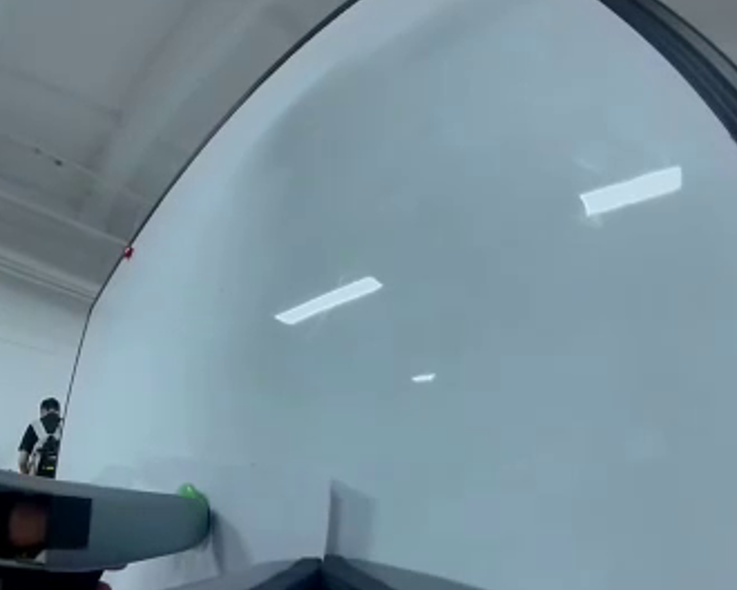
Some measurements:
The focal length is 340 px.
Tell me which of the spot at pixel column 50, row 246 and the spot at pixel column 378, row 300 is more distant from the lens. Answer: spot at pixel column 50, row 246
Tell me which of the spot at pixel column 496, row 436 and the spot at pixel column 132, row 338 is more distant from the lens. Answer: spot at pixel column 132, row 338
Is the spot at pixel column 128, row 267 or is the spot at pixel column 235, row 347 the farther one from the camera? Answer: spot at pixel column 128, row 267
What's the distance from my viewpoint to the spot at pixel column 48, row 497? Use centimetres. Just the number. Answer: 7.0
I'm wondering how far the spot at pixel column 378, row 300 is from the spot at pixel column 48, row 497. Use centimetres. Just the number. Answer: 13.9
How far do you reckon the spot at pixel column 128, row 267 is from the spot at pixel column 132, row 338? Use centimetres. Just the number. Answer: 27.7
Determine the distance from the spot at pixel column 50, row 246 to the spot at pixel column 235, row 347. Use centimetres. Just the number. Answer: 410.3
